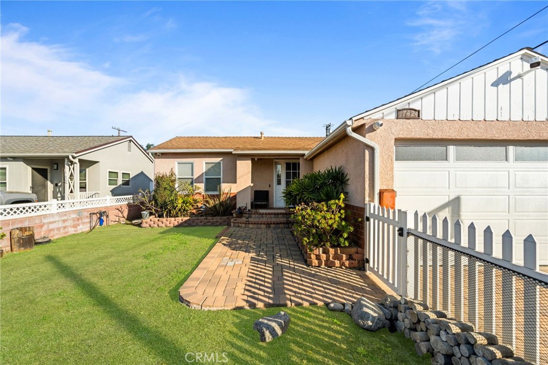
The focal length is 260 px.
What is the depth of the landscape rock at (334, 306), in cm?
369.7
